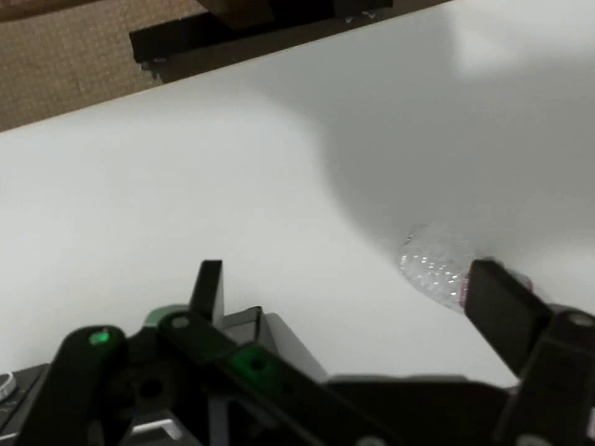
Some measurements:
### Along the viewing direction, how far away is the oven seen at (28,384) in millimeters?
509 mm

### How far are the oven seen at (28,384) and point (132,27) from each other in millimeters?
1008 mm

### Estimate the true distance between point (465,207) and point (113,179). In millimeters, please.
396 mm

